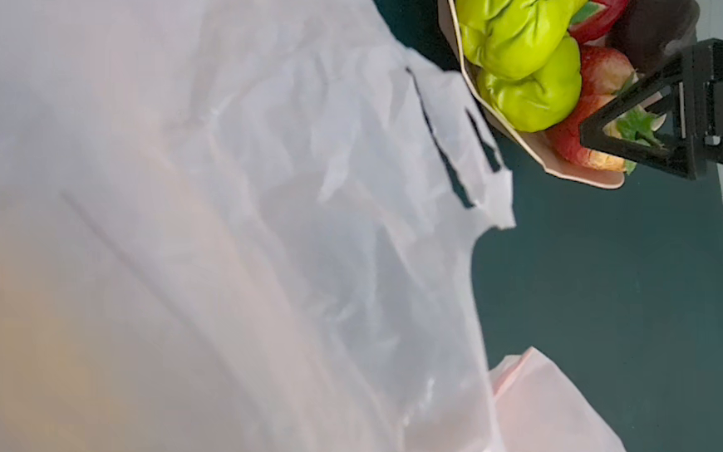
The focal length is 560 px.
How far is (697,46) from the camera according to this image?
0.305 m

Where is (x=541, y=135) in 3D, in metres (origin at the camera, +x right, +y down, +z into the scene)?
(0.125, -0.057, 0.391)

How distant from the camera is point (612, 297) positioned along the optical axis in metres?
0.478

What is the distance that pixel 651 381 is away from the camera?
1.644ft

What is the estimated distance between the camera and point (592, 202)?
0.480m

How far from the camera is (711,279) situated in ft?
1.963

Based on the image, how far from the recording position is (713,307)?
59.4cm

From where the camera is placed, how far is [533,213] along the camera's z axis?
1.411ft

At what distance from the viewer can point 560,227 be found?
44.7 centimetres

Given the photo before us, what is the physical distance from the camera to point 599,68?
38.6cm
